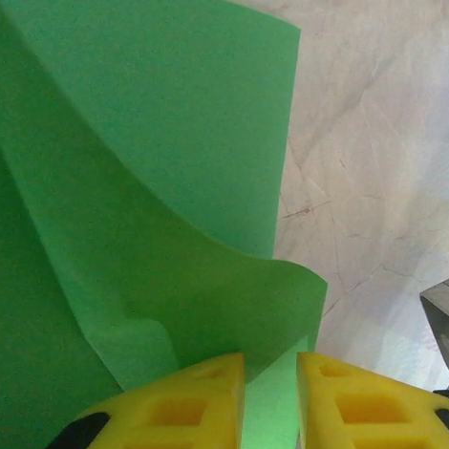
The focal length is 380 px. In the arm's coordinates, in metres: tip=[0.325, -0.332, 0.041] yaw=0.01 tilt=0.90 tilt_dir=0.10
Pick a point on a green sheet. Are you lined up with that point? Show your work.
Green sheet: at (162, 298)
Where the gripper would land, going straight down: (230, 350)
Offset right in the picture ≈ -0.017 m
Offset up in the picture ≈ 0.023 m
Picture right, in the arm's axes = (cos(yaw), sin(yaw)) = (cos(0.01), sin(0.01)) = (1.000, 0.010)
Picture up, in the arm's axes = (-sin(yaw), cos(yaw)) = (-0.010, 1.000)
Move = offset right × picture right + offset up × picture up = -0.017 × (1.000, 0.010) + 0.023 × (-0.010, 1.000) = (-0.017, 0.023) m
Goal = tip + move = (0.325, -0.332) + (-0.017, 0.023) = (0.308, -0.309) m
Length of the move = √((-0.017)² + 0.023²) = 0.029 m
Lined up (within 0.02 m)? 0.029 ≥ 0.02, so no
